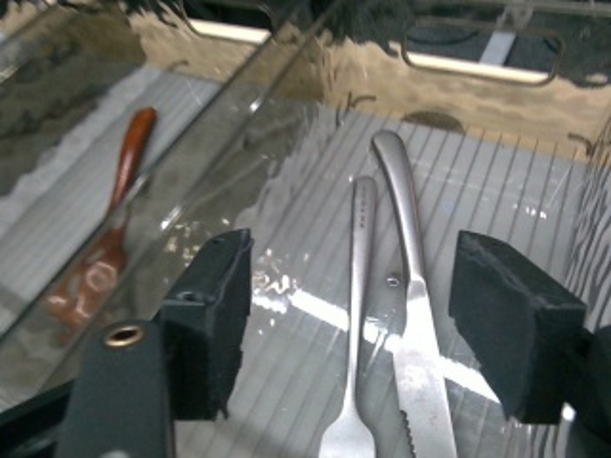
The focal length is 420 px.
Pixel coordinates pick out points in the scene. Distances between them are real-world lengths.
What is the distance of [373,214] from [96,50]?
0.25 metres

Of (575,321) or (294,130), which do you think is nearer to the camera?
(575,321)

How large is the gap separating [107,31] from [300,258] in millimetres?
243

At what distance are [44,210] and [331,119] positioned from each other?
205 mm

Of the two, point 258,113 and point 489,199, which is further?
point 489,199

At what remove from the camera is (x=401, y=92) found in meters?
0.26

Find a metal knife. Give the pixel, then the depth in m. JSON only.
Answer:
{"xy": [407, 249], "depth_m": 0.217}

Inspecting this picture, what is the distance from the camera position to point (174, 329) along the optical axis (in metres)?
0.07

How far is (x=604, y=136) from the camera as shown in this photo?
0.21 metres

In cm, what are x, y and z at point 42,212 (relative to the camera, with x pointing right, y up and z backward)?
(-18.0, 1.1, -28.5)

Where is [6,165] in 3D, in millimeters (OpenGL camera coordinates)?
(-199, 43, -277)

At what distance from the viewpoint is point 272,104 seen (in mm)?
206

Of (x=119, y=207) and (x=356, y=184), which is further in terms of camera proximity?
(x=356, y=184)

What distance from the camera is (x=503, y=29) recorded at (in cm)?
21.0

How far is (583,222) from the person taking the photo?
0.631 feet

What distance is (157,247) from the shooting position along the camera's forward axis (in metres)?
0.16

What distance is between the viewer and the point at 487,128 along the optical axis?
0.25 m
